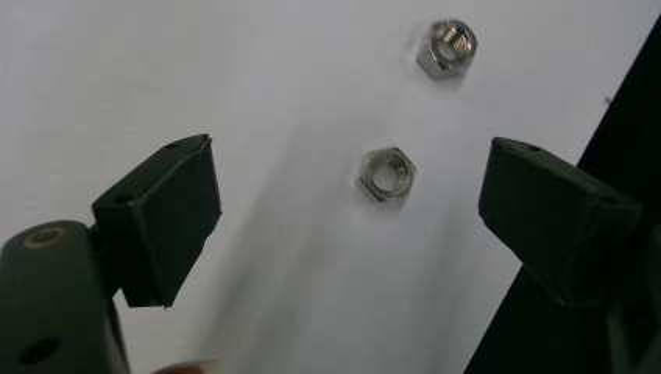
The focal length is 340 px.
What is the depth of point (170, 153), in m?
0.086
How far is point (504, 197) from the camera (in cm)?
9.3
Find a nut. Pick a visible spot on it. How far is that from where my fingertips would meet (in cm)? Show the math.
Where the fingertips would meet: pixel (345, 172), depth ≈ 10.8 cm
Nut: pixel (448, 49), depth ≈ 14.8 cm
Ahead = object depth - fingertip depth = 14.8 - 10.8 = 4.0 cm
Right of the fingertips ≈ 4.7 cm
Down from the fingertips ≈ -5.6 cm
Total distance = sqrt(ahead^2 + right^2 + down^2) = sqrt(4.0^2 + 4.7^2 + (-5.6)^2) = 8.3 cm
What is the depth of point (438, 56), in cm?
14.0
